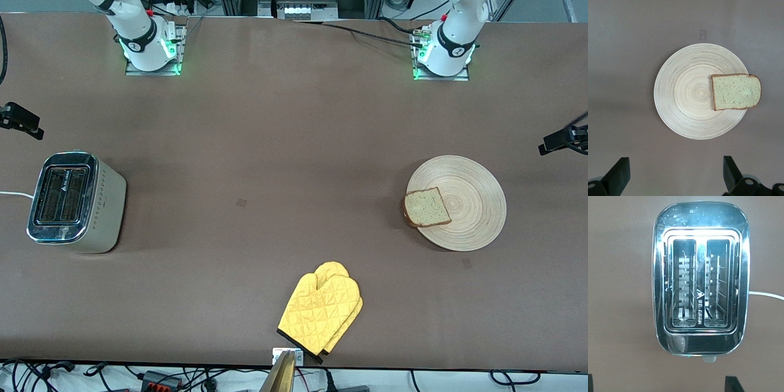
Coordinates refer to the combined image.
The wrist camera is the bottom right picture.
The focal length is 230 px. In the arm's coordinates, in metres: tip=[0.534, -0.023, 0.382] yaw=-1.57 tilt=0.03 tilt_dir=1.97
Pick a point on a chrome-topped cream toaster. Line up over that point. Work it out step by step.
Chrome-topped cream toaster: pixel (700, 279)
Where the gripper would land: (671, 319)
Gap right in the image: about 0.047 m
Gap up in the image: about 0.066 m
Image right, in the arm's axes = (cos(yaw), sin(yaw)) = (cos(-1.57), sin(-1.57)) = (0.001, -1.000)
Image up, in the arm's axes = (-sin(yaw), cos(yaw)) = (1.000, 0.001)
Move = gap right * image right + gap up * image up = 0.047 * (0.001, -1.000) + 0.066 * (1.000, 0.001) = (0.066, -0.047) m
New position = tip + move = (0.534, -0.023) + (0.066, -0.047) = (0.600, -0.070) m
Distance to move = sqrt(0.066^2 + (-0.047)^2) = 0.081 m
Lined up before the move (within 0.02 m)? 0.081 >= 0.02, so no
